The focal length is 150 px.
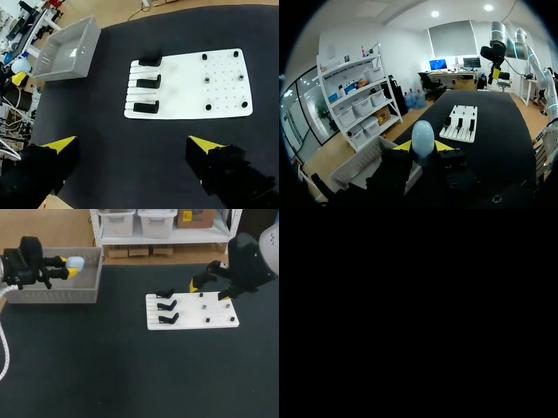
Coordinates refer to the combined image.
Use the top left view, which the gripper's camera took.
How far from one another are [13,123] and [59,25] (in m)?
2.281

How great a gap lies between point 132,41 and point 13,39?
214.5 centimetres

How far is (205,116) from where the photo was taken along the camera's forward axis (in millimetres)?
285

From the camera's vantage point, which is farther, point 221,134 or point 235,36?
point 235,36

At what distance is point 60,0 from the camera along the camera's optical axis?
319.9 centimetres

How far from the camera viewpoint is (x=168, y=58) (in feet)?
1.166

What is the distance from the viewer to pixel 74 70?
428 millimetres

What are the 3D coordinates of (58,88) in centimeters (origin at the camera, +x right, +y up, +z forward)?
(-33.4, 5.8, 54.9)

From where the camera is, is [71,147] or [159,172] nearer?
[71,147]

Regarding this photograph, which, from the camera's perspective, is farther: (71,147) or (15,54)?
(15,54)

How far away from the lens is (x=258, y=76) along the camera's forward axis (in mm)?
248

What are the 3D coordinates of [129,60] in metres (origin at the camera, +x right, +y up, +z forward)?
(-0.031, 0.128, 0.420)

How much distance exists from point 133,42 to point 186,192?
432 mm

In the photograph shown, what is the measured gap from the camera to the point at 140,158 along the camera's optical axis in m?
0.328

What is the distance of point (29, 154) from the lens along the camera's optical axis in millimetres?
64

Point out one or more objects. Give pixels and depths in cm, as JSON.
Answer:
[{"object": "board", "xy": [188, 88], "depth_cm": 31.5}]

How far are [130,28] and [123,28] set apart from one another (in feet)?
0.116

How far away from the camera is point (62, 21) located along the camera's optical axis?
2597 millimetres
